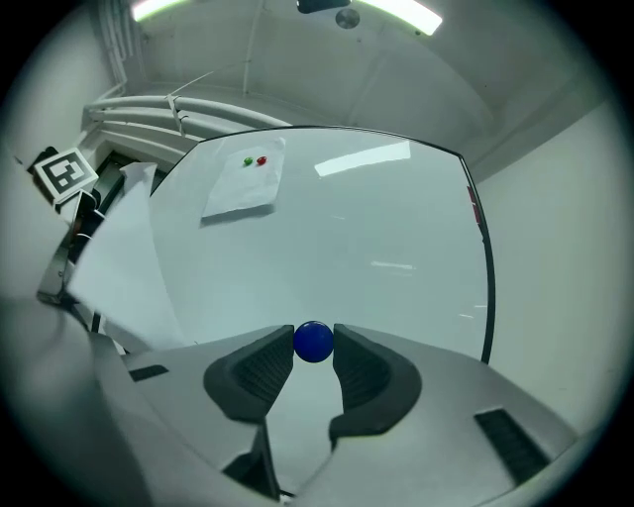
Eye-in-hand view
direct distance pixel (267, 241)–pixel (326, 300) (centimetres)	14.5
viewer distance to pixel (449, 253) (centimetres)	21.0
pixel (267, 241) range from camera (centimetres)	26.1
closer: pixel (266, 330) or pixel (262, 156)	pixel (266, 330)
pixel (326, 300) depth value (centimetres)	20.6
